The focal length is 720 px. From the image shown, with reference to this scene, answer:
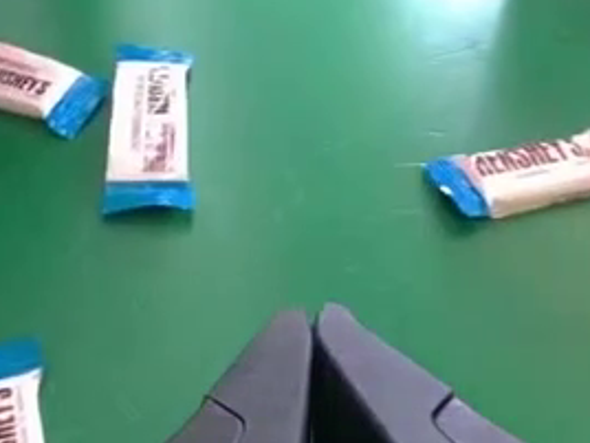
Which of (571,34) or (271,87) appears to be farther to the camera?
(571,34)

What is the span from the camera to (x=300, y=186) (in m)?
0.281

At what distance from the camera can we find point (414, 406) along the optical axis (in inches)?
2.88

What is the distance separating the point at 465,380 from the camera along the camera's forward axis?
0.233 meters

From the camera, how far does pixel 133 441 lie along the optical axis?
0.204 metres

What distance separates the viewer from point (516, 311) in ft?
0.835

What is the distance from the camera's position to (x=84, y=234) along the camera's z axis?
0.250 meters

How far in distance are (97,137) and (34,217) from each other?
0.048 meters

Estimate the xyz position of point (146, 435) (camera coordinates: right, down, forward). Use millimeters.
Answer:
(-43, 62, 205)

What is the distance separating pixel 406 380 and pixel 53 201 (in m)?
0.207

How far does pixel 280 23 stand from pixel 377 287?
162mm

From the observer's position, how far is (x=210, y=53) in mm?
330

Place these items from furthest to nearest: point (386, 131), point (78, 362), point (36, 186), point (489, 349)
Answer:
point (386, 131) > point (36, 186) > point (489, 349) > point (78, 362)

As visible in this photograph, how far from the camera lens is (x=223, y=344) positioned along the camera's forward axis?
0.751 ft

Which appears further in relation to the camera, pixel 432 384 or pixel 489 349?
pixel 489 349

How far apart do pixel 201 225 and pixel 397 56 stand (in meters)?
0.145

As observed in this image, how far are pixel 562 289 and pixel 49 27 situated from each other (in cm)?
24.9

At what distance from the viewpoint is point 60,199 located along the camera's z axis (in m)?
0.259

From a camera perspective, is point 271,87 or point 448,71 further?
point 448,71

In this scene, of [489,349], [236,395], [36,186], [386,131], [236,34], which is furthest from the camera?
[236,34]

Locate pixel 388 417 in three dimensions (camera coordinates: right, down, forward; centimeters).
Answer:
(0.9, 1.9, 7.0)

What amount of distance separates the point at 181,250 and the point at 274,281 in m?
0.035

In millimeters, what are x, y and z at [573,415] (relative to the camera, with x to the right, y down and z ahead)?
(87, 61, 230)
